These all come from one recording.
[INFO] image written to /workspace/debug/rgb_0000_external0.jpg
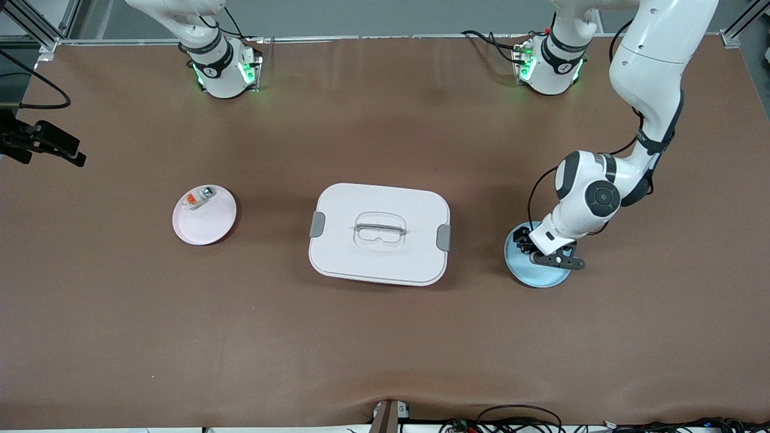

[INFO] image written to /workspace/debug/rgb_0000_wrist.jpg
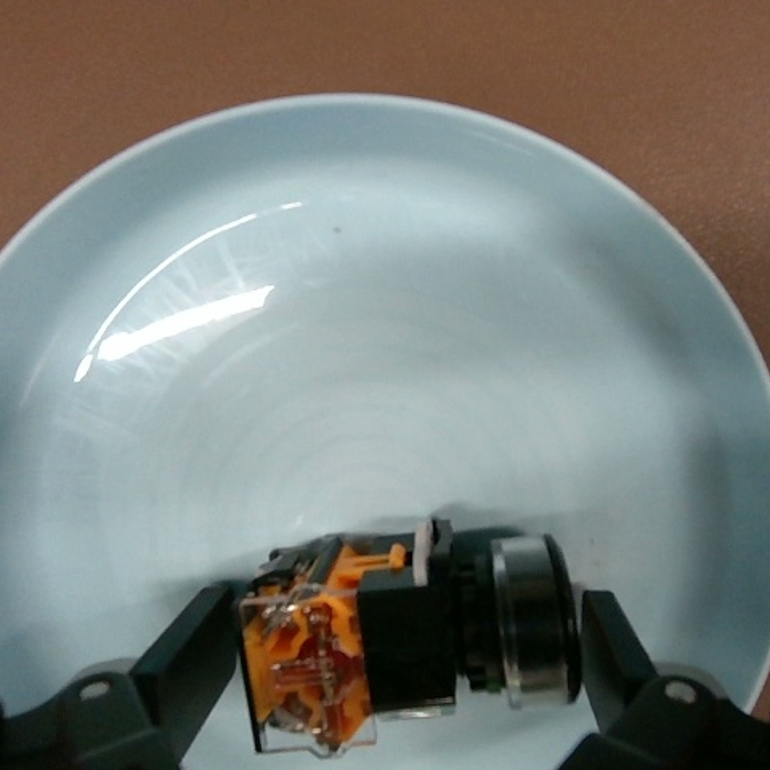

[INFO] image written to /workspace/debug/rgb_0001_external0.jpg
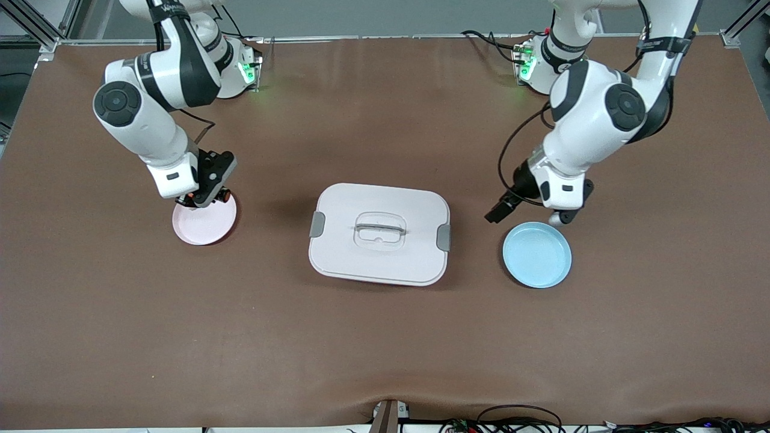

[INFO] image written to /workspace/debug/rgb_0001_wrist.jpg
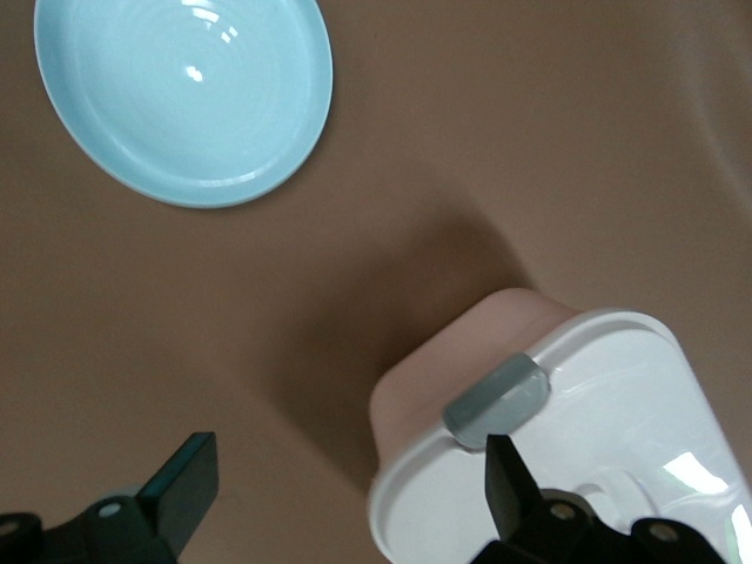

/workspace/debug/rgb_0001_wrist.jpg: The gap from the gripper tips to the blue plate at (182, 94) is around twenty-eight centimetres.
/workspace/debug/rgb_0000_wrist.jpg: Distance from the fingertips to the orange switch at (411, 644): five centimetres.
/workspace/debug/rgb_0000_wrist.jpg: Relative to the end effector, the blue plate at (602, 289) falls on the right.
